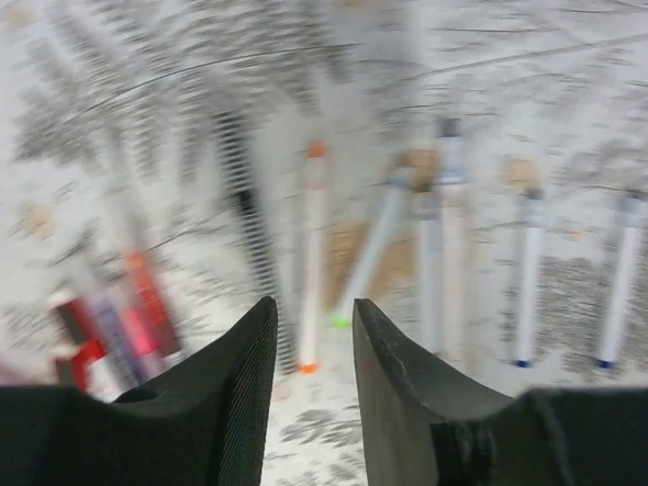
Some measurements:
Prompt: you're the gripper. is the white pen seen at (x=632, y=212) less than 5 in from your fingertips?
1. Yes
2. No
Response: 2. No

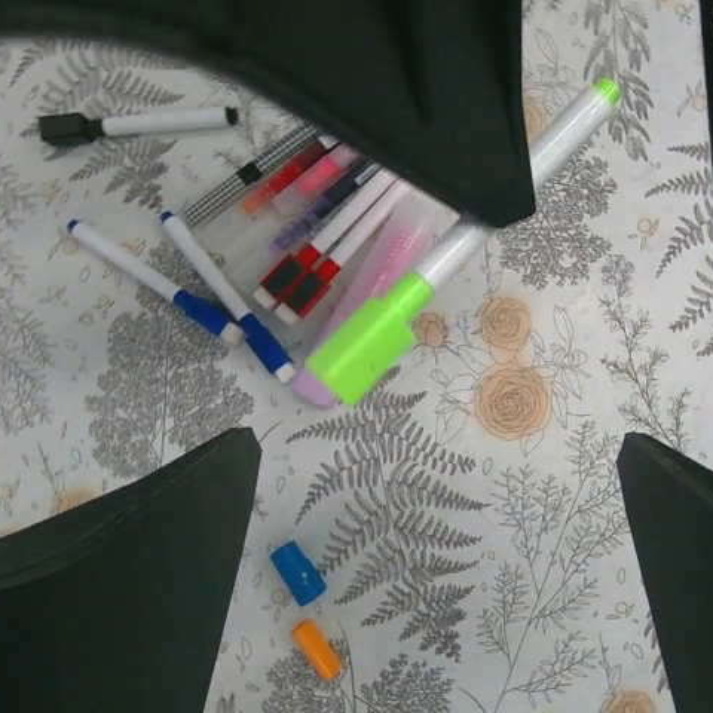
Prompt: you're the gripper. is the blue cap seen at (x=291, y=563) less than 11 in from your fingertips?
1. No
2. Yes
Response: 2. Yes

